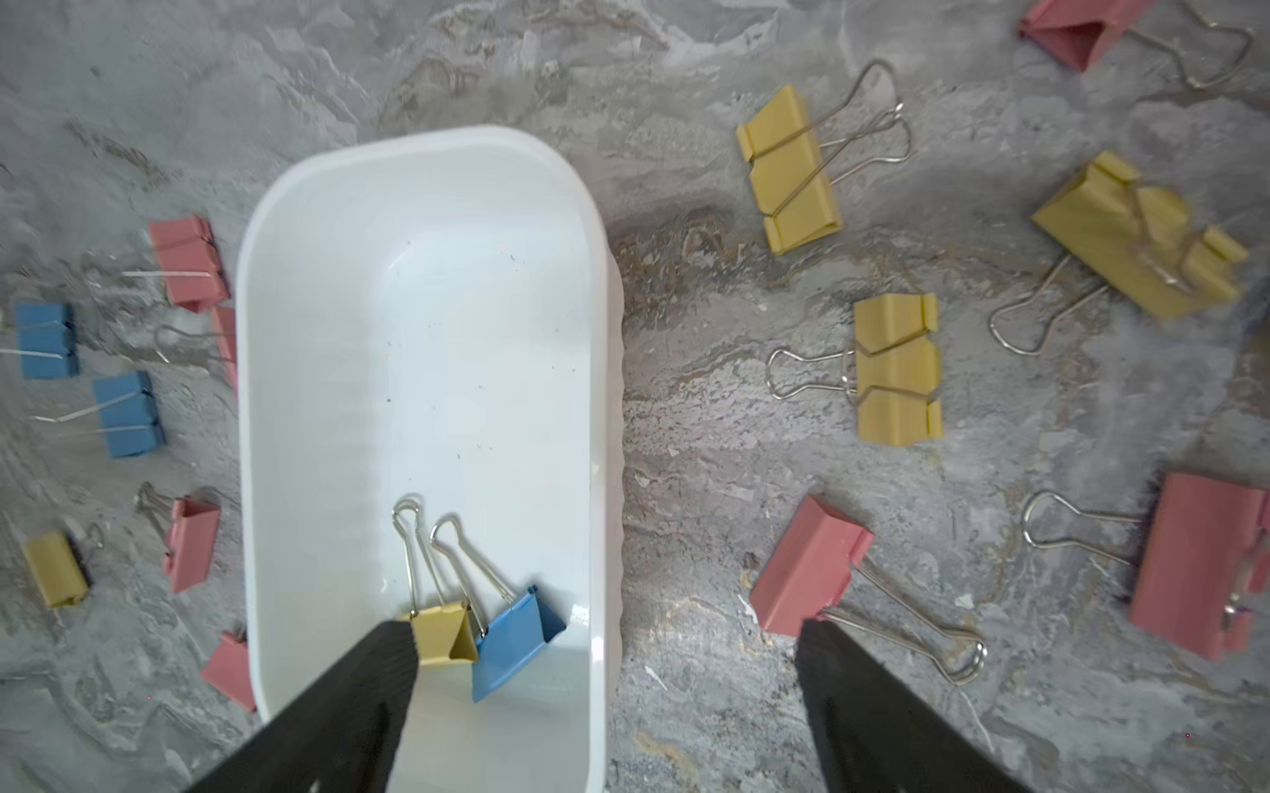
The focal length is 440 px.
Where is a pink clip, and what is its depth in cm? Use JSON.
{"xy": [804, 579], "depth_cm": 17.2}
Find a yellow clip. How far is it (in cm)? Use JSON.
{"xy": [1122, 224], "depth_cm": 13.8}
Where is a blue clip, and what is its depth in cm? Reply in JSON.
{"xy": [526, 626], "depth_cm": 21.1}
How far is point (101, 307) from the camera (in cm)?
31.7
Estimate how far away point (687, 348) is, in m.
0.197
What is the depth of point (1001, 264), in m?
0.163
